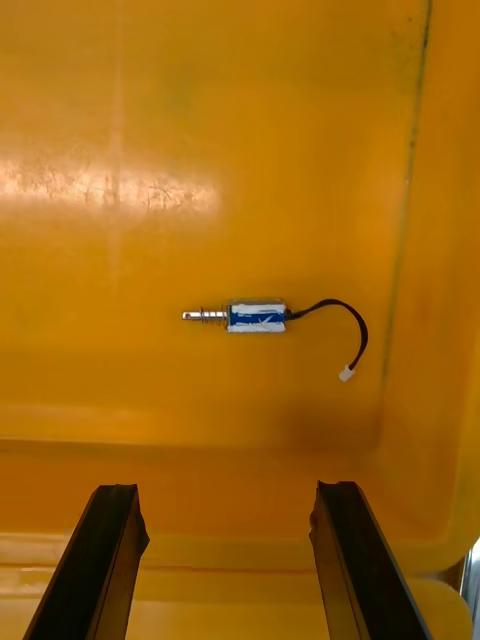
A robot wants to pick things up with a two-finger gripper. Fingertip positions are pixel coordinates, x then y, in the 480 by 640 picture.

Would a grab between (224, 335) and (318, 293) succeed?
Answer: No

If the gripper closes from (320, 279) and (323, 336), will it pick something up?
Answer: No

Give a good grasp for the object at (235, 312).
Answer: [[265, 278], [265, 349]]

